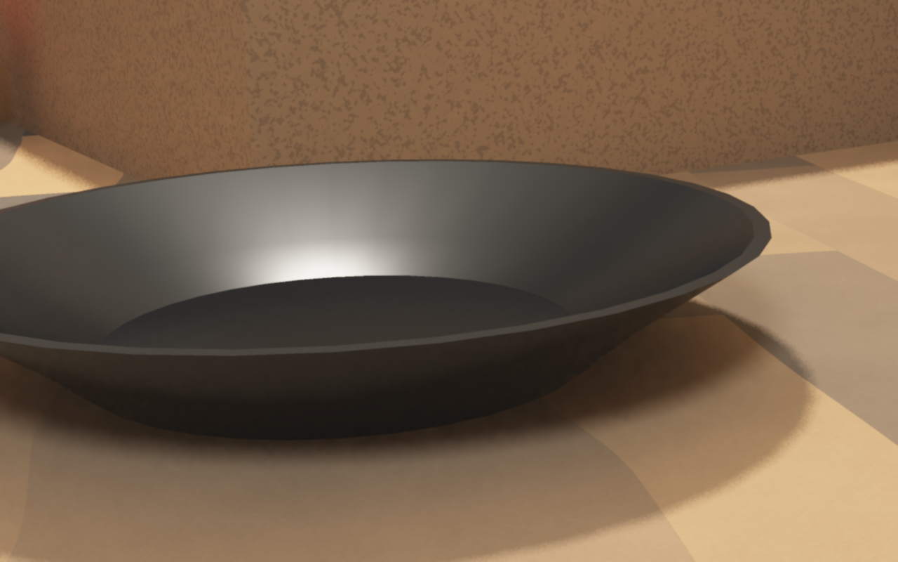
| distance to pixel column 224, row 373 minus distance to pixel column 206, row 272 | -11 centimeters |
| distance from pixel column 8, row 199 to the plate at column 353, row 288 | 19 centimeters |
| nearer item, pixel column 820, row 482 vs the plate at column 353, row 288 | pixel column 820, row 482 |
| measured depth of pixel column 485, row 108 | 42 centimeters |
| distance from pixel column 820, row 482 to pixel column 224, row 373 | 9 centimeters |
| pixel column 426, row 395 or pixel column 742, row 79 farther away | pixel column 742, row 79 |
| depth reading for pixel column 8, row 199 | 46 centimeters |
